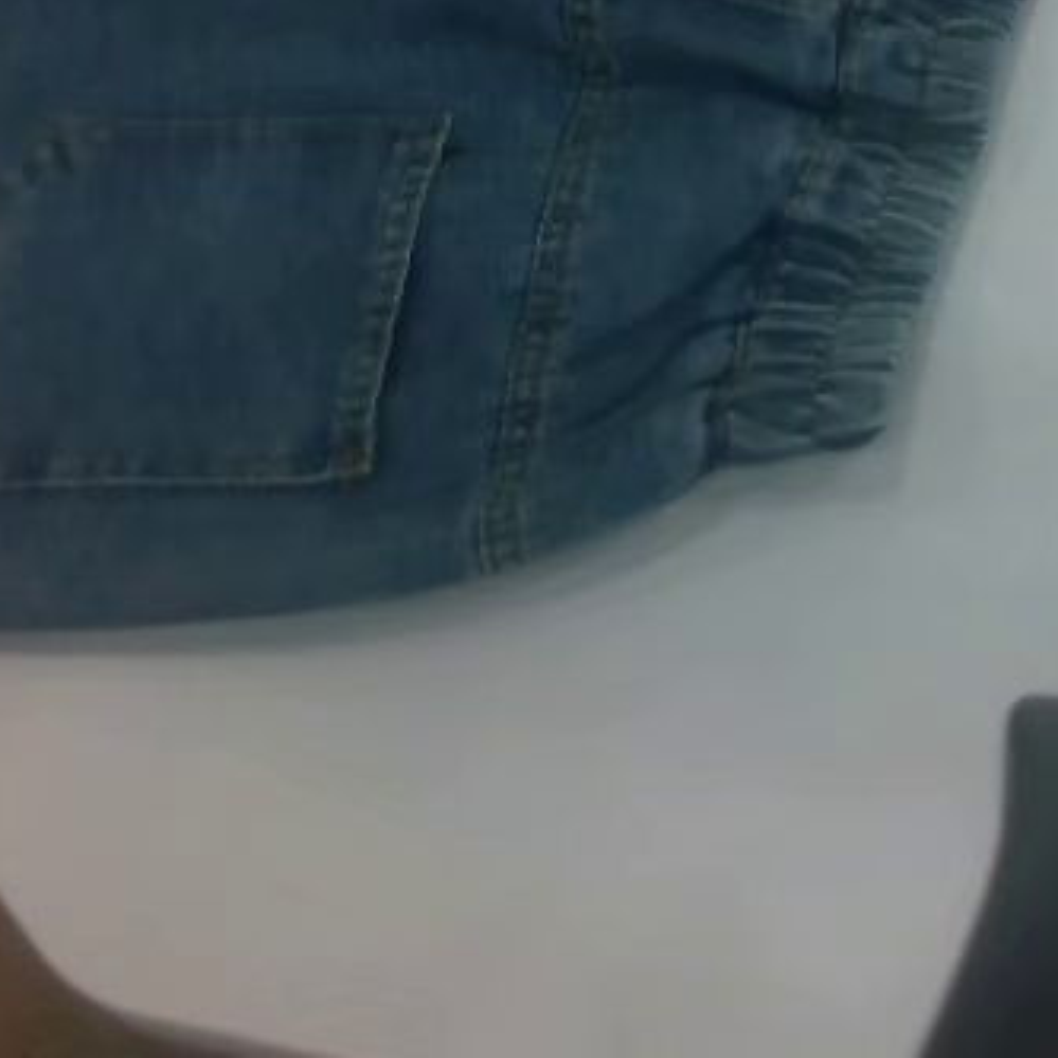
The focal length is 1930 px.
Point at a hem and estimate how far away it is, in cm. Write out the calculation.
Position in the image: (881, 192)
Edges: (833, 115), (974, 164)
Apparent span = √((974 - 833)² + (164 - 115)²) = 149 px
Physical span ≈ 4.0 cm
Depth = focal length × physical span / apparent span = 1930 × 4.0 / 149 = 51.8 cm
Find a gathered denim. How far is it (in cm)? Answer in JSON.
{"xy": [414, 11], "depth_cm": 54.6}
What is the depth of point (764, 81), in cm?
51.6
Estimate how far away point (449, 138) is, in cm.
52.2
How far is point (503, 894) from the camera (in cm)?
41.5
